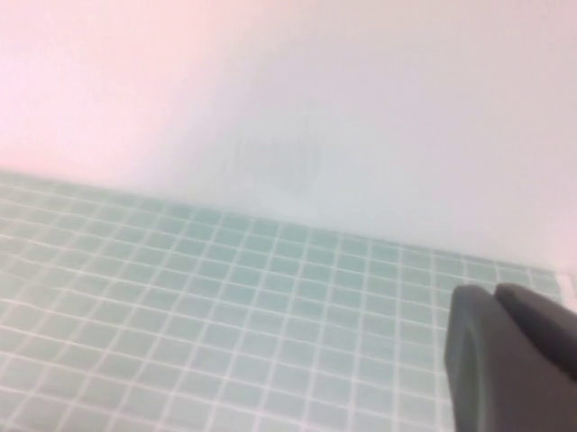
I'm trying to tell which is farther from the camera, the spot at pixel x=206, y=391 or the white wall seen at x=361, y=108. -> the white wall seen at x=361, y=108
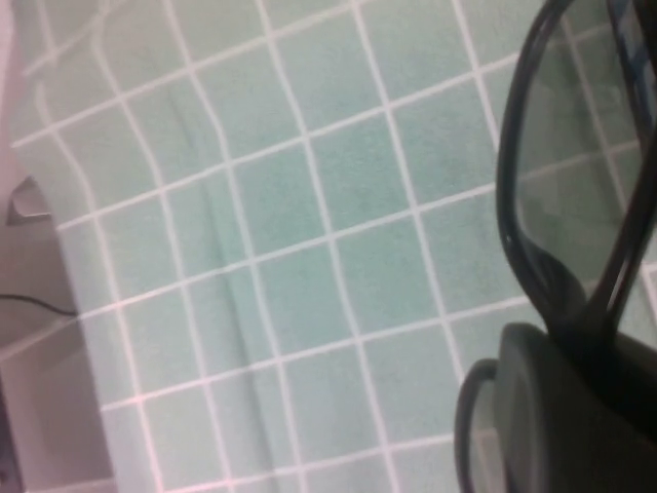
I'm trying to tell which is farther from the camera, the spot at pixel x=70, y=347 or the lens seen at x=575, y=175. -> the spot at pixel x=70, y=347
